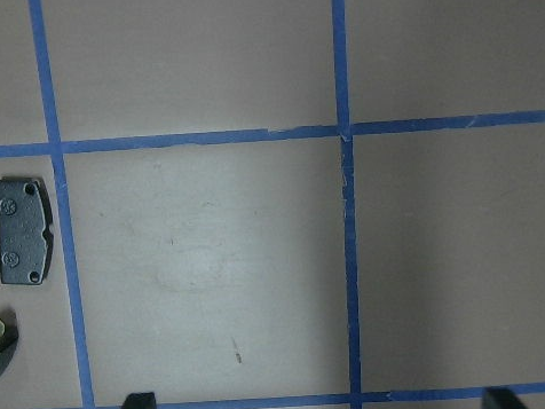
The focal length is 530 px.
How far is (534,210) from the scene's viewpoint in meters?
0.45

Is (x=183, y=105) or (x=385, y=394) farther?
(x=385, y=394)

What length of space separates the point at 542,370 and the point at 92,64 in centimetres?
46.8

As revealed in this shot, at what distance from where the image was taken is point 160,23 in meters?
0.42

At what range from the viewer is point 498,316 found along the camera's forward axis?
18.21 inches

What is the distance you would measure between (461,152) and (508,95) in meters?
0.06

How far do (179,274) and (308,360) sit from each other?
13.8 cm

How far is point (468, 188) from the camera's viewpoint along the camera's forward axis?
0.44 meters

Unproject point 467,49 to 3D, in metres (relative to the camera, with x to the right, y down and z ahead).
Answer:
(0.156, -0.124, 0.426)

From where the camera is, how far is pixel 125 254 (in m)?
0.46

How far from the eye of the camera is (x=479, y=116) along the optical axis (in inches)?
17.09

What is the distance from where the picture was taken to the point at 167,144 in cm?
44.1

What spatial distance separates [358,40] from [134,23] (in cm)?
17.9

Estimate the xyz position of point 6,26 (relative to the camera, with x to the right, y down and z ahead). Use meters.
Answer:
(-0.213, -0.142, 0.427)

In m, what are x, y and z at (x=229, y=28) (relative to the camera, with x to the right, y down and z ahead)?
(-0.034, -0.140, 0.425)

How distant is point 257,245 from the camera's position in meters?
0.45

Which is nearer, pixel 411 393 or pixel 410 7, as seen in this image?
pixel 410 7

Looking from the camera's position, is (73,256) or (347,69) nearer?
(347,69)

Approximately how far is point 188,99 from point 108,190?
103mm

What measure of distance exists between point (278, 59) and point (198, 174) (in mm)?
115

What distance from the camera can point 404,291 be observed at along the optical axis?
1.508 feet
